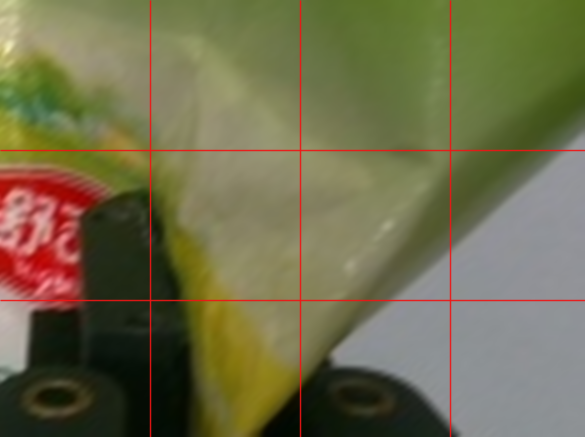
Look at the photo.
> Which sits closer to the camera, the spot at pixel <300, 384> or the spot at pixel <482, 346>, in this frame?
The spot at pixel <300, 384>
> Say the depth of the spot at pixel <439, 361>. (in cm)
23.1 centimetres
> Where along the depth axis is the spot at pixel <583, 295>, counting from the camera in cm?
23.6 centimetres
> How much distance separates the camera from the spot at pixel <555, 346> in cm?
23.1 centimetres
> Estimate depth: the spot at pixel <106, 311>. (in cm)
8.3 centimetres
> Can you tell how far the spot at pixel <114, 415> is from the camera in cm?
7.0 centimetres
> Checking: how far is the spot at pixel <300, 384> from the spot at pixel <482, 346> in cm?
16.3 centimetres
